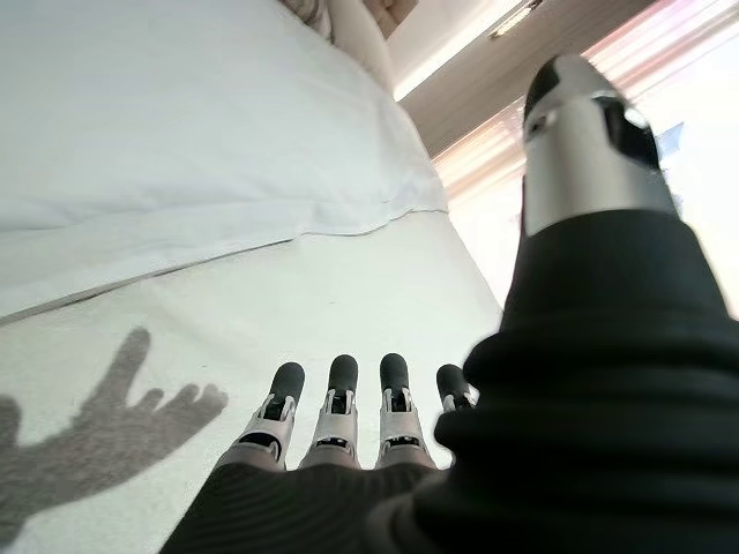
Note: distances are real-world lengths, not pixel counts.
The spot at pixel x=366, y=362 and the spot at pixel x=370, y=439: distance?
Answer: Around 7.3 centimetres.
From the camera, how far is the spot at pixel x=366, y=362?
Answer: Maybe 36.8 centimetres.
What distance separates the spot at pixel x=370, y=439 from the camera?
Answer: Depth: 32.5 centimetres.
